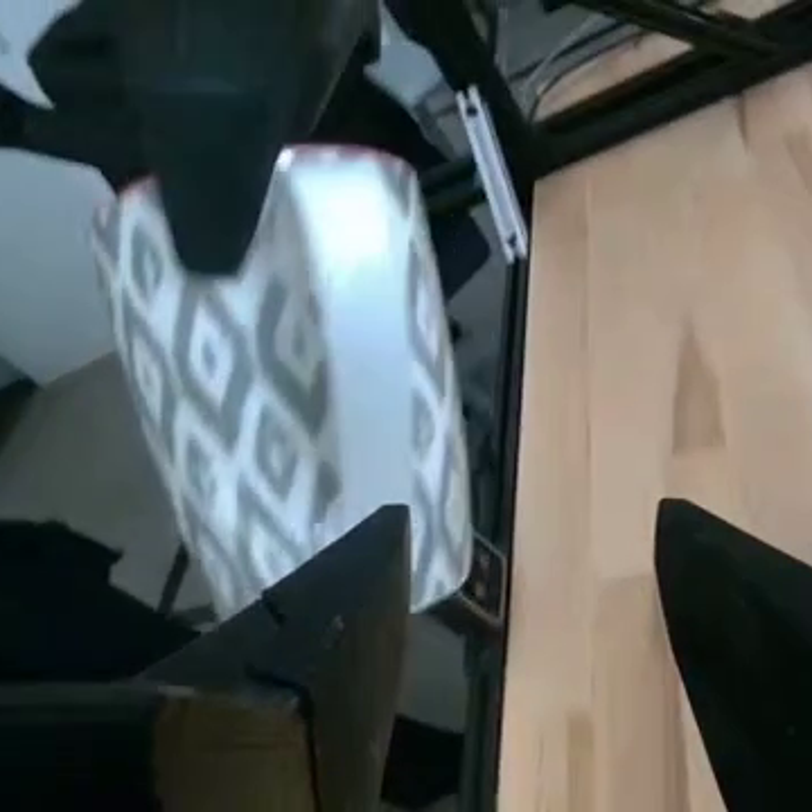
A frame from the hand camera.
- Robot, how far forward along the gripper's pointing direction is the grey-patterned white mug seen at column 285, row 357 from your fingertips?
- 46 millimeters
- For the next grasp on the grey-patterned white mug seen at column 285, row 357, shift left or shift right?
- left
